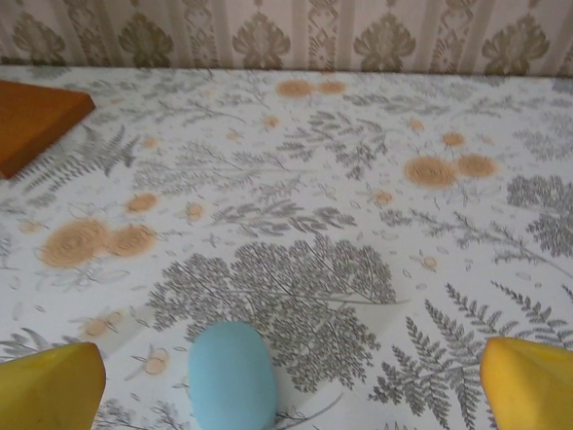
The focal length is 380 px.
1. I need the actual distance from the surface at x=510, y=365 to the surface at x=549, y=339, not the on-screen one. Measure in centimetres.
17.2
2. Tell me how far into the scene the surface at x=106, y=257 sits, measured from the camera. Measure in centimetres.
26.7
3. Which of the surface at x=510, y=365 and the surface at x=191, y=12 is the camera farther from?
surface at x=191, y=12
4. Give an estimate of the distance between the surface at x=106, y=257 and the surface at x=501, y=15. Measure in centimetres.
44.4
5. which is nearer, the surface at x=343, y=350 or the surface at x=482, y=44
surface at x=343, y=350
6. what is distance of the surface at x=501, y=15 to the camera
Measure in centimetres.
39.3
